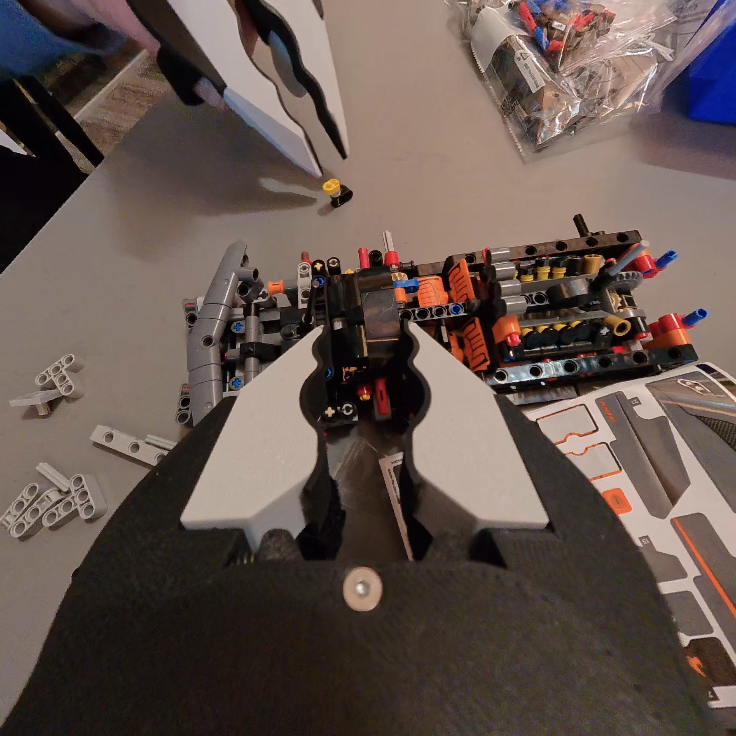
**Question:** what is the distance from camera to the point at (x=124, y=268) minus the distance to the point at (x=351, y=647)
**Answer:** about 17.0cm

**Question:** Depth reading at the printed grey-and-orange sticker sheet at (x=678, y=499)?
**Answer:** about 13.8cm

**Question:** Depth-wise, how much farther is the point at (x=606, y=235) than the point at (x=204, y=682)?
**Answer:** about 13.1cm

**Question:** Relative to the point at (x=535, y=611), how far back does the point at (x=715, y=194) sit?
**Answer:** about 16.1cm

**Question:** Guess how far the point at (x=94, y=513) is from the lens.
**Answer:** about 15.9cm

**Question:** how far is it the point at (x=715, y=194) to the printed grey-and-orange sticker sheet at (x=678, y=499)
**Answer:** about 20.3cm

